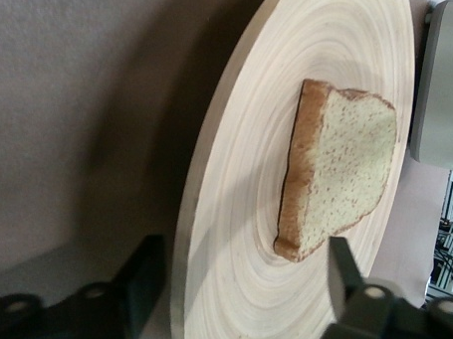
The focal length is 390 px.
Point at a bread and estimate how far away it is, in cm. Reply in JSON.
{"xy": [344, 127], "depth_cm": 24.9}
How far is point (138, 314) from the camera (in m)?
0.127
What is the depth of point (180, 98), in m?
0.174
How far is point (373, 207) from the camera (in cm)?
34.8
